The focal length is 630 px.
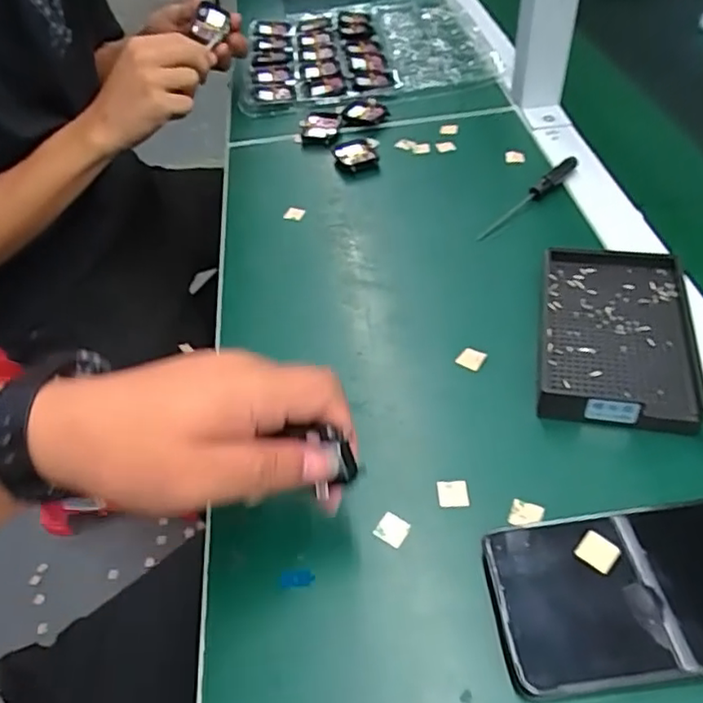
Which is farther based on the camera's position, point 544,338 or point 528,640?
point 544,338

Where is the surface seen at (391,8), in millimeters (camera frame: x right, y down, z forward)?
(54, -459, 836)

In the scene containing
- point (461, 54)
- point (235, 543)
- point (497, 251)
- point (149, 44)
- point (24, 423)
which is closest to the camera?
point (24, 423)

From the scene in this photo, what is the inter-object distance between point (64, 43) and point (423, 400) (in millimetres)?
700

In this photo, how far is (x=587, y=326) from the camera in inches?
16.04

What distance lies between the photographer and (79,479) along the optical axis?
0.891ft

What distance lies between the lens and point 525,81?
24.64 inches

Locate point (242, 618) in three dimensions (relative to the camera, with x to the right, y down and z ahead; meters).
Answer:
(-0.054, 0.133, 0.310)

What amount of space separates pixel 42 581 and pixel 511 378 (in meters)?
1.03

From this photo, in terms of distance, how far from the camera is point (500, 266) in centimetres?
47.5

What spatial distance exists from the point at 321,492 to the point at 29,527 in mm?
1031

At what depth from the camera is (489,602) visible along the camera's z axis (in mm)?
306

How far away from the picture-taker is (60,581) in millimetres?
1108

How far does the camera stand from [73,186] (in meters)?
0.63

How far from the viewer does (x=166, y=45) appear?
63.6 centimetres

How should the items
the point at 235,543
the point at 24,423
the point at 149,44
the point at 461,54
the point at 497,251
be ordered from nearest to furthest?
1. the point at 24,423
2. the point at 235,543
3. the point at 497,251
4. the point at 149,44
5. the point at 461,54

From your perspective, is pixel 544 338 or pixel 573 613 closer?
pixel 573 613

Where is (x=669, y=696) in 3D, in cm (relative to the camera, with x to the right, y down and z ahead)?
(13.8, 14.9, 27.1)

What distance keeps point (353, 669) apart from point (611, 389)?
21.4cm

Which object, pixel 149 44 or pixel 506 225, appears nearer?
pixel 506 225

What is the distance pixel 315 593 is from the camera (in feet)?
1.04

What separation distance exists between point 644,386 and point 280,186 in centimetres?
37.3

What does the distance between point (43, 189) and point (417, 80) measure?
42.0 centimetres
